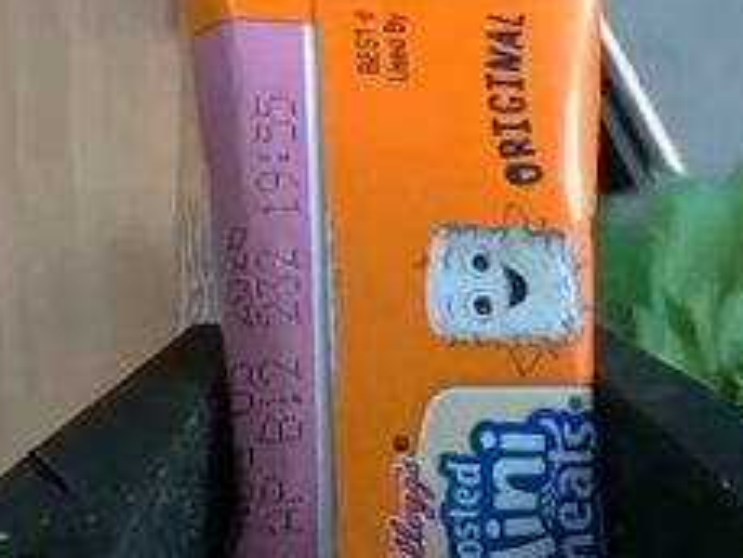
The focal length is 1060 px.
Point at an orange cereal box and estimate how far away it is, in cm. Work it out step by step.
Position in the image: (394, 82)
Edges: (229, 337), (592, 330)
Size in pixels = √((592 - 229)² + (337 - 330)²) = 363 px
True size ≈ 3.2 cm
Depth = focal length · true size / size in pixels = 1060 · 3.2 / 363 = 9.3 cm
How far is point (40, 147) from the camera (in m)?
0.216
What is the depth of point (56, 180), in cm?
21.5
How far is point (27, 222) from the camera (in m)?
0.210
